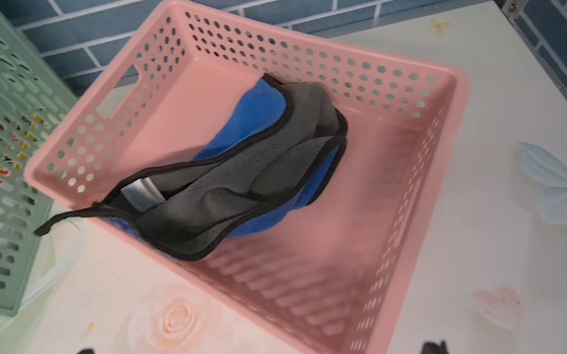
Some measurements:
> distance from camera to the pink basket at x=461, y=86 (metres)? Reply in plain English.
The distance from the camera to the pink basket at x=461, y=86 comes out to 0.297 metres.
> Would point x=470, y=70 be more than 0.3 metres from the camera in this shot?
yes
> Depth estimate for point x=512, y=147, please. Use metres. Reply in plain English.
Point x=512, y=147 has a depth from the camera of 0.365 metres.
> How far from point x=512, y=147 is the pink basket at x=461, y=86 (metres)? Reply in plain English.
From the pink basket at x=461, y=86 to point x=512, y=147 it is 0.117 metres.
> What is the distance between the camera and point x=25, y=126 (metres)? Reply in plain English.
In camera coordinates, point x=25, y=126 has a depth of 0.326 metres.
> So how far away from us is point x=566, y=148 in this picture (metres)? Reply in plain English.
The depth of point x=566, y=148 is 0.362 metres.
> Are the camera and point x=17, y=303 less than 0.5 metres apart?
yes
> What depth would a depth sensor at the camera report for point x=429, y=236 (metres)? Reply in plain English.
Along the camera's viewing axis, point x=429, y=236 is 0.327 metres out.
